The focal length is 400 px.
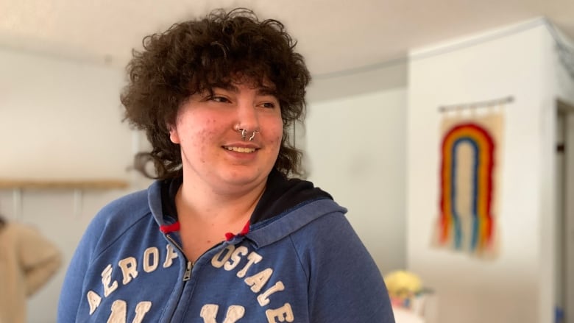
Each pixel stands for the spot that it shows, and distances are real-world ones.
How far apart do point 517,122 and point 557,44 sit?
40cm

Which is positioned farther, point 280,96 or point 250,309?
point 280,96

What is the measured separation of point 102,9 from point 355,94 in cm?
158

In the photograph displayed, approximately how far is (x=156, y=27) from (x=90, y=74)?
2.72 feet

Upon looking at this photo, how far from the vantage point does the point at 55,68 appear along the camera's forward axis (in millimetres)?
2244

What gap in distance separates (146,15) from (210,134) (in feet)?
4.29

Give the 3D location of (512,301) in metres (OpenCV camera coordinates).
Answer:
(1.00, 0.62, 1.78)

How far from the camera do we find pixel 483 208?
6.14 feet

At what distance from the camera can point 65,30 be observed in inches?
72.0

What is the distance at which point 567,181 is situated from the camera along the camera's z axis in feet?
7.43

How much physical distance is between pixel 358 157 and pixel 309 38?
0.99 meters

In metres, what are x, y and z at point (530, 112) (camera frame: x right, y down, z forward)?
(1.05, -0.21, 1.73)

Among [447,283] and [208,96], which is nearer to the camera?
[208,96]

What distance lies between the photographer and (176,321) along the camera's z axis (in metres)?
0.54

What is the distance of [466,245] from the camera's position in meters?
1.93

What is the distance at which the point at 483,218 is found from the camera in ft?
6.14

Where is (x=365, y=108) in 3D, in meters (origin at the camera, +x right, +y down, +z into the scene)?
(0.51, -0.35, 2.62)

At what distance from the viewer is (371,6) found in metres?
1.58

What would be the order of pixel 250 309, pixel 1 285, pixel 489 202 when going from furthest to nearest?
pixel 489 202 > pixel 1 285 > pixel 250 309

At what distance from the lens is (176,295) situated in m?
0.56

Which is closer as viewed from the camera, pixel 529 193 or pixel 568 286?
pixel 529 193

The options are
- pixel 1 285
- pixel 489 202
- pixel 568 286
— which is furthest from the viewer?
pixel 568 286

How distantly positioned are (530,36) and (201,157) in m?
1.72
